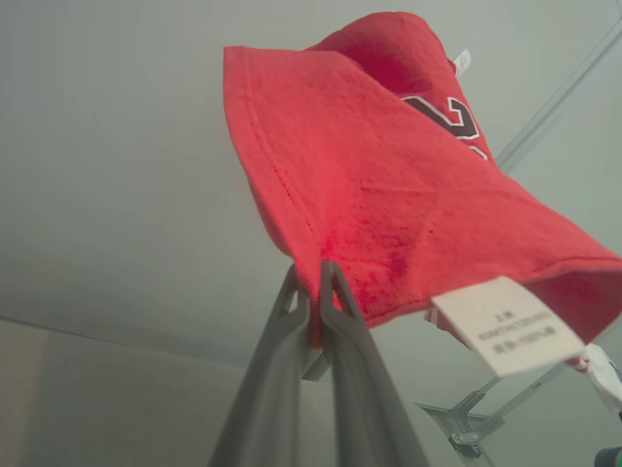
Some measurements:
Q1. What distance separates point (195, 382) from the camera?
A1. 0.310 m.

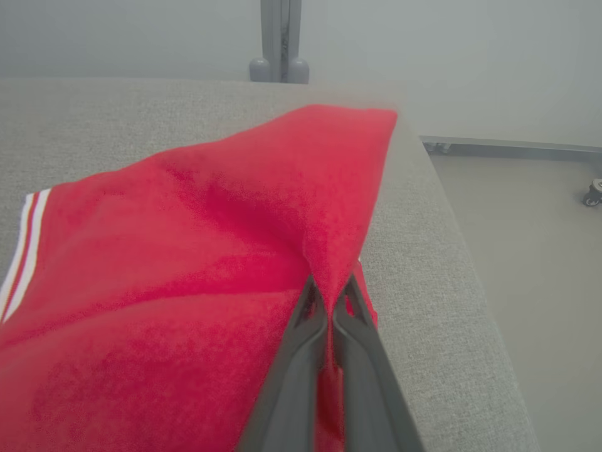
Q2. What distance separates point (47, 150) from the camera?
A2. 0.258 m.

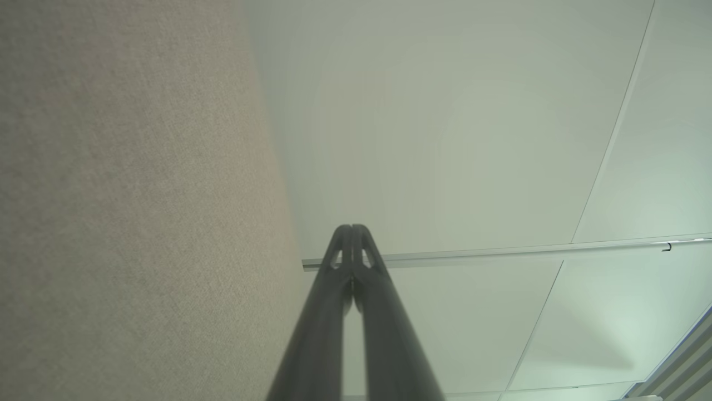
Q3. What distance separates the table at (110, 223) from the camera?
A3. 0.139 m.

